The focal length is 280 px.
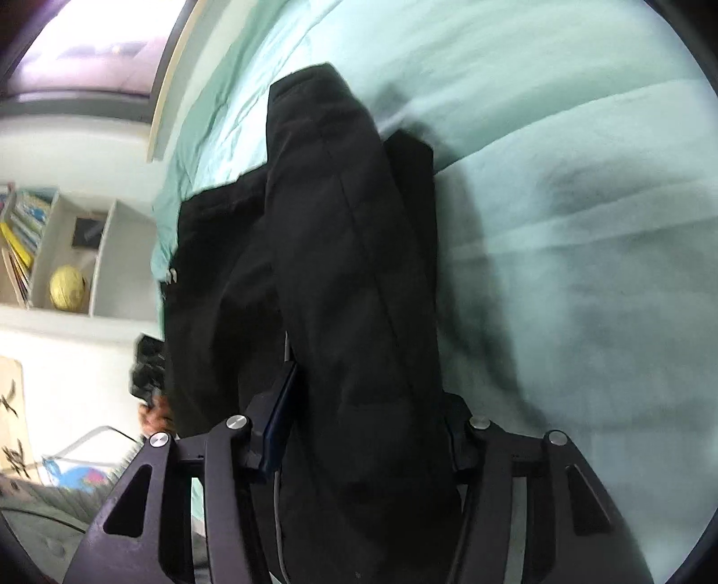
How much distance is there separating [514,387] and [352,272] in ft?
0.300

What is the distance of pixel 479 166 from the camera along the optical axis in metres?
0.125

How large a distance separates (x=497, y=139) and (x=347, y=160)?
82mm

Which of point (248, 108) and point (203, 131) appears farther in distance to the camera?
point (203, 131)

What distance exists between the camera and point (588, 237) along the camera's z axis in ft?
0.281

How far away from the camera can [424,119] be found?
149 millimetres

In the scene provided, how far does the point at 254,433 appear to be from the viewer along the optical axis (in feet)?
0.256

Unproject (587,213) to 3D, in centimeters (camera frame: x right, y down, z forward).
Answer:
(10.1, -3.8, 8.5)

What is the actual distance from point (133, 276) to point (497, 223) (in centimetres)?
136.3

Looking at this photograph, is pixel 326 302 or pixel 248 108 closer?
pixel 326 302

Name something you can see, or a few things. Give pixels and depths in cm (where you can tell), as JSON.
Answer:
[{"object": "white shelf", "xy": [67, 252]}, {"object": "mint-green bed", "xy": [561, 225], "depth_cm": 9.5}]

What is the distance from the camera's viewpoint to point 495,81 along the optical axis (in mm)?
108

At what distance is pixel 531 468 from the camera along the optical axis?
0.063 meters

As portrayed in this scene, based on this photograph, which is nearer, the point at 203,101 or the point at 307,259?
the point at 307,259

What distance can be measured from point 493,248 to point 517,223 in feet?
0.057

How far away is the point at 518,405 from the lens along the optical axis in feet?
0.352

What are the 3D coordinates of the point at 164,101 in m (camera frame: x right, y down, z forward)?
(-0.577, -0.599, 0.512)

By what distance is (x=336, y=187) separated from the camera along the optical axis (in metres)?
0.117
